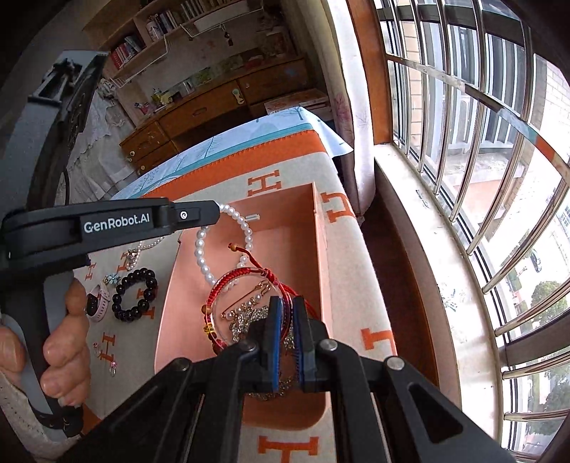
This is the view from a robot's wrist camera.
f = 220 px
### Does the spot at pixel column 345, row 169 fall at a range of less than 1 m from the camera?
Yes

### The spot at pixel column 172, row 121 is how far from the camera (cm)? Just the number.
92.7

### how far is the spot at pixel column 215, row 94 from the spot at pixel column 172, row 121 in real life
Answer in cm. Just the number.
29.1

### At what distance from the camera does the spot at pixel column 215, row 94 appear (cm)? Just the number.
84.1

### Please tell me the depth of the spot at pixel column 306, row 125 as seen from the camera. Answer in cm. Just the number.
34.8

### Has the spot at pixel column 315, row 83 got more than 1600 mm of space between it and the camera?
No

